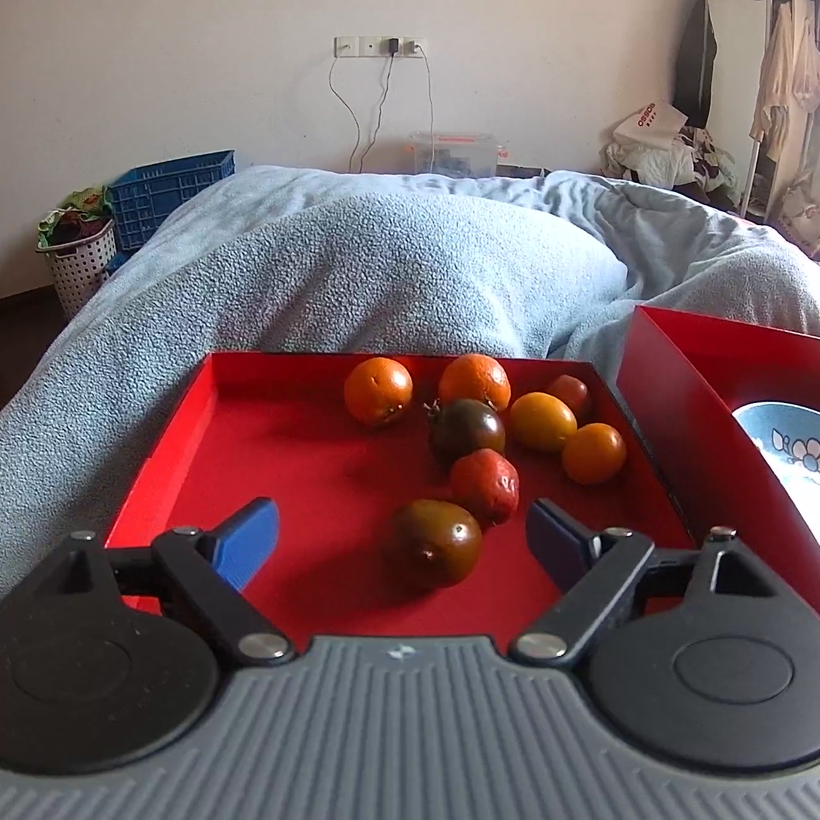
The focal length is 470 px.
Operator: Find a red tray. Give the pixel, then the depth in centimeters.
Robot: column 291, row 455, 25.4 centimetres
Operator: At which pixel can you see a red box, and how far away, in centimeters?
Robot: column 676, row 392, 24.2 centimetres
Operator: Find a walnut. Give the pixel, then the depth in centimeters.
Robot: There isn't a walnut in this view.
